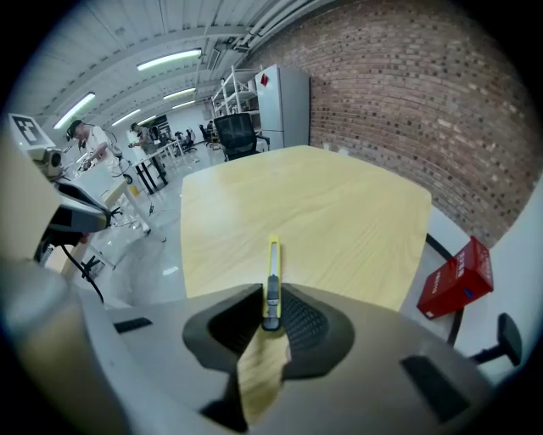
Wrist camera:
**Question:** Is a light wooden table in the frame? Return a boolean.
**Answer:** true

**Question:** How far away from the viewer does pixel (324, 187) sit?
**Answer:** 25.5 cm

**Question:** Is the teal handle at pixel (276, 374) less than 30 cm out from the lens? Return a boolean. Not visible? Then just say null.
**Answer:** null

